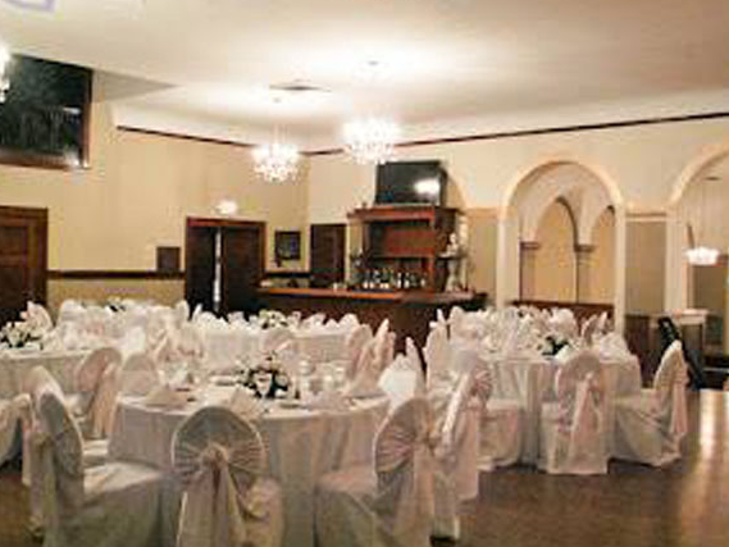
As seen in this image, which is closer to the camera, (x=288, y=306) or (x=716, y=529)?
(x=716, y=529)

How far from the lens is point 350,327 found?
9.70m

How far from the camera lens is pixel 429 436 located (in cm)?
412

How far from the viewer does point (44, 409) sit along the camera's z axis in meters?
4.02

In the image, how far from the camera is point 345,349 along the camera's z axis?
9129mm

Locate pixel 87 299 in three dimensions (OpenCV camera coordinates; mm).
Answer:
(-3902, 364, 12413)

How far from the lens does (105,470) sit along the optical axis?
14.1ft

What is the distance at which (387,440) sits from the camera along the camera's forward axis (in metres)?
3.90

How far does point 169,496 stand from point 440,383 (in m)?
3.33

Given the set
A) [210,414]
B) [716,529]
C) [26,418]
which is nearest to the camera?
[210,414]

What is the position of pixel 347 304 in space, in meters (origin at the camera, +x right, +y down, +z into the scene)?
(-0.25, 0.47, 13.24)

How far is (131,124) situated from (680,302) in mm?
8462

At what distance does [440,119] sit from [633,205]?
355 centimetres

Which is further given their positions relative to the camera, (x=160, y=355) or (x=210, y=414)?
(x=160, y=355)

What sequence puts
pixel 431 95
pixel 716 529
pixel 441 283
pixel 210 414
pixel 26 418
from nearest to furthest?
pixel 210 414
pixel 716 529
pixel 26 418
pixel 431 95
pixel 441 283

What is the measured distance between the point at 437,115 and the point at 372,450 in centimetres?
953

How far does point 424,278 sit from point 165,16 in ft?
22.5

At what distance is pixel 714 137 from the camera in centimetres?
1087

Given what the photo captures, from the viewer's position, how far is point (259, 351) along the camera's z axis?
843cm

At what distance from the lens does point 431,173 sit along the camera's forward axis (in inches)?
546

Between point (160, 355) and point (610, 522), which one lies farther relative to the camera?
point (160, 355)

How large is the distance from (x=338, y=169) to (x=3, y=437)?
9.85 m

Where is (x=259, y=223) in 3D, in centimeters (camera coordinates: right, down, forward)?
(-181, -87, 1507)
